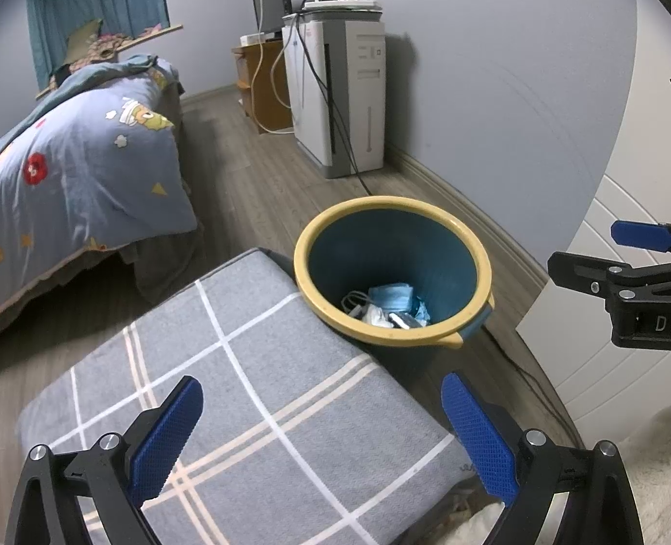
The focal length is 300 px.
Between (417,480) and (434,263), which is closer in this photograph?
(417,480)

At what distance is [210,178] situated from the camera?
3.629ft

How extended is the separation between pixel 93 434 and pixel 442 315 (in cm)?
56.9

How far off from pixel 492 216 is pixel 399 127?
1.569ft

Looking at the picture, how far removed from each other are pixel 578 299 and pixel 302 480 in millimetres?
506

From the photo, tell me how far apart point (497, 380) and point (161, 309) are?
2.008 feet

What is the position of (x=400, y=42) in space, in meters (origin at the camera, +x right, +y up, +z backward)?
(0.217, 0.751, -0.741)

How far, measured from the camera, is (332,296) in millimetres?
521

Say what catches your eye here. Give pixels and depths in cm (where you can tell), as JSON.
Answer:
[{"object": "grey checked cushion stool", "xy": [246, 424], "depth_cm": 26.6}, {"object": "white appliance", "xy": [348, 94], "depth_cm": 82.4}, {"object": "blue cartoon duvet", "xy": [57, 167]}]

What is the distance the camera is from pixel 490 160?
26.12 inches

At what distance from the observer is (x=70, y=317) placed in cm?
63.7

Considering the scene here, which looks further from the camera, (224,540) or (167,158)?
(167,158)

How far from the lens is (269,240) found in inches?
31.84

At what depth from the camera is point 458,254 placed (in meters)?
0.423

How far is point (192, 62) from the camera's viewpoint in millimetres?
2123

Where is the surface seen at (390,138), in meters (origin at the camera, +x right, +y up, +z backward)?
(0.212, 0.511, -1.049)

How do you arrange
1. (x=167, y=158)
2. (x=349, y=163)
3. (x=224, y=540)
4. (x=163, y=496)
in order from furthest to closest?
(x=349, y=163), (x=167, y=158), (x=163, y=496), (x=224, y=540)

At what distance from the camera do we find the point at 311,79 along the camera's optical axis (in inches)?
32.06
